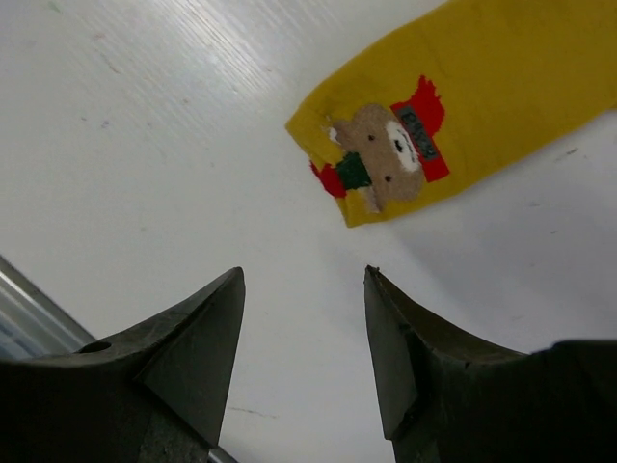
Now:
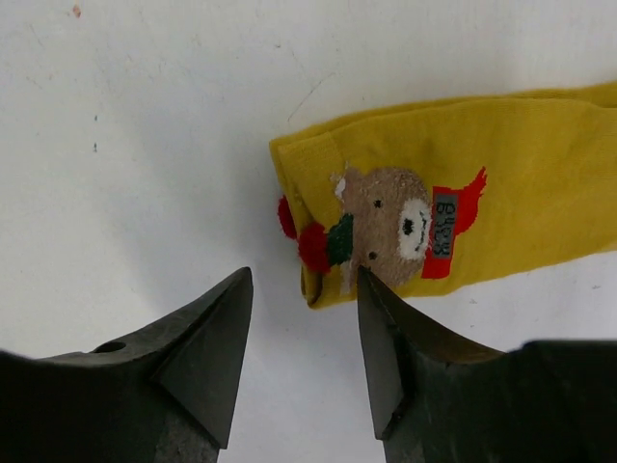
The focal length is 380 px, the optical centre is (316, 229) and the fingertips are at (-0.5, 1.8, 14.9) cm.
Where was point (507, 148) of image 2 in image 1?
[434, 53]
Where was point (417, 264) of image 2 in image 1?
[419, 172]
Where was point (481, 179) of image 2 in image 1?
[427, 85]
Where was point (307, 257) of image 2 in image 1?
[329, 188]
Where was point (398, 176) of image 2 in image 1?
[369, 111]
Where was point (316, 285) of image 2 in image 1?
[343, 208]
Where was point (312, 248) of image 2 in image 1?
[331, 181]
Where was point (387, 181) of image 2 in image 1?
[366, 119]
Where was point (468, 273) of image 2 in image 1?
[467, 166]
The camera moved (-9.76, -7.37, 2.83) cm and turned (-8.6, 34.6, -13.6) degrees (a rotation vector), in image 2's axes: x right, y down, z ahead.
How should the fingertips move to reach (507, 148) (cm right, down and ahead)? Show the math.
Same point in image 1: (434, 53)
Lens distortion: small
Corrected for the turn = (434, 53) rotated by (8.6, -34.6, 13.6) degrees = (247, -8)
Shift in x = 247 - 507 = -260 px
Pixels from centre = 247 - 316 = -69 px
Depth = (focal length * move right - pixels from centre * move ahead) / shift = (380 * (-9.76) - (-69) * 2.83) / (-260) = (-3708.8 - (-195.27)) / (-260) = -3513.53 / (-260) = 13.5 cm
Right of the camera = (x - centre x) * depth / focal length = (507 - 316) * 13.5 / 380 = 6.8 cm
Down from the camera = (y - centre y) * depth / focal length = (148 - 229) * 13.5 / 380 = -2.9 cm
Offset = (right, down, depth) - fingertips = (6.8, -2.9, 13.5) - (-0.5, 1.8, 14.9) = (7.3, -4.7, -1.4) cm
Is that point where the fingertips would close? no
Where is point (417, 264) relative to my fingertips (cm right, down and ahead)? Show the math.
Same point in image 1: (419, 172)
Lens distortion: small
Corrected for the turn = (419, 172) rotated by (8.6, -34.6, 13.6) degrees = (202, 108)
Shift in x = 202 - 417 = -215 px
Pixels from centre = 202 - 316 = -114 px
Depth = (focal length * move right - pixels from centre * move ahead) / shift = (380 * (-9.76) - (-114) * 2.83) / (-215) = (-3708.8 - (-322.62)) / (-215) = -3386.18 / (-215) = 15.7 cm
Right of the camera = (x - centre x) * depth / focal length = (417 - 316) * 15.7 / 380 = 4.2 cm
Down from the camera = (y - centre y) * depth / focal length = (264 - 229) * 15.7 / 380 = 1.4 cm
Offset = (right, down, depth) - fingertips = (4.2, 1.4, 15.7) - (-0.5, 1.8, 14.9) = (4.7, -0.4, 0.8) cm
Is that point where the fingertips would close? maybe
